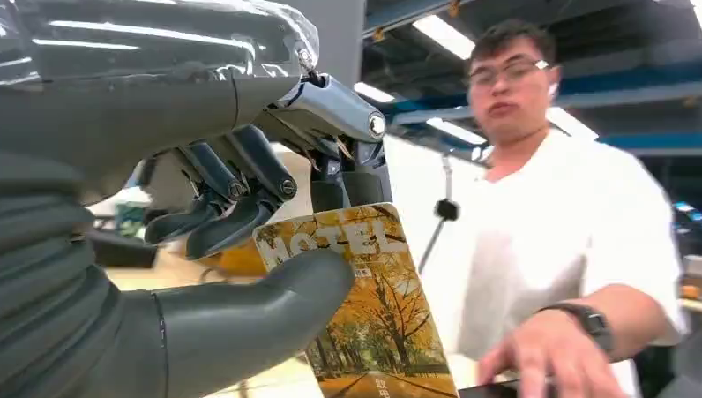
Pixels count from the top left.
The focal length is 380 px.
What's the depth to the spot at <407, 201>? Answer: Approximately 41.3 cm.
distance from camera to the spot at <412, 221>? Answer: 42.0 cm, roughly.
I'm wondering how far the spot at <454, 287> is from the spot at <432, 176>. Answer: Roughly 15.0 cm in a straight line.
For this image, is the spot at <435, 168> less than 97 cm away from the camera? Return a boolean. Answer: True
